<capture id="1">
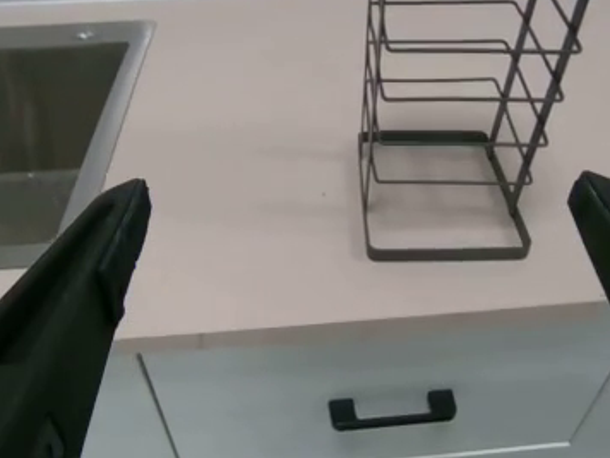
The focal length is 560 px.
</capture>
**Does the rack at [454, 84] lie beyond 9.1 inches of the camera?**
Yes.

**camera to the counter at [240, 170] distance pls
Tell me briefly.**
I'd say 18.5 inches.

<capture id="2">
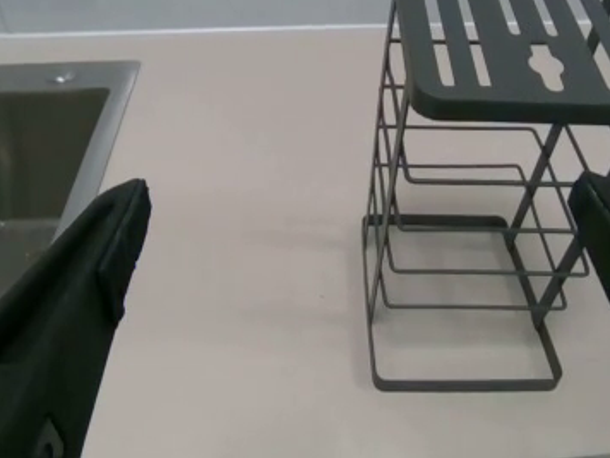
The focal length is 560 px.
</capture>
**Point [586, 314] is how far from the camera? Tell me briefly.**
Its depth is about 14.9 inches.

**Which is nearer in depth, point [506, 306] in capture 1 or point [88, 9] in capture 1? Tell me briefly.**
Going with point [506, 306] in capture 1.

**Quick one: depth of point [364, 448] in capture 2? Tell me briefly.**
The camera is 12.4 inches from point [364, 448] in capture 2.

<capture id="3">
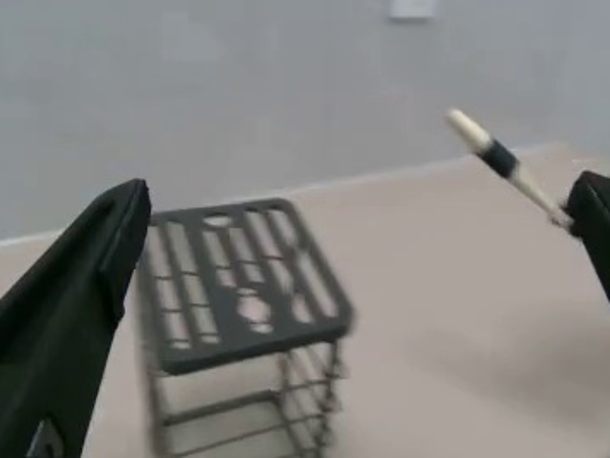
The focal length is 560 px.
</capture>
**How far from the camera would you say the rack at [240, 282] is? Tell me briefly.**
12.9 inches, roughly.

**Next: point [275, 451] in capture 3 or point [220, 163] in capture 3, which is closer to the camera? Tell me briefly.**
It looks like point [275, 451] in capture 3 is nearer.

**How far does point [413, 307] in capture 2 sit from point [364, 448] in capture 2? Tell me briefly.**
Roughly 4.1 inches.

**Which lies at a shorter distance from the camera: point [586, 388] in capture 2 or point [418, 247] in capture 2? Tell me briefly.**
Point [586, 388] in capture 2 is the nearer one.

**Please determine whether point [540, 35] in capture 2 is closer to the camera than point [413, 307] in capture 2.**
Yes.

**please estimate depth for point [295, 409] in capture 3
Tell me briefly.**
It's about 19.8 inches away.

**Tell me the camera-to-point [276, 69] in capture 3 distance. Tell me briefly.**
I'd say 32.0 inches.

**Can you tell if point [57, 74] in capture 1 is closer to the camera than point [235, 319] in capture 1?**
No.

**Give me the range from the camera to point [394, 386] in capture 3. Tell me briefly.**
21.1 inches or so.

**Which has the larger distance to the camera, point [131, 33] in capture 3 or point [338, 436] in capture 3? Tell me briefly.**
Farther: point [131, 33] in capture 3

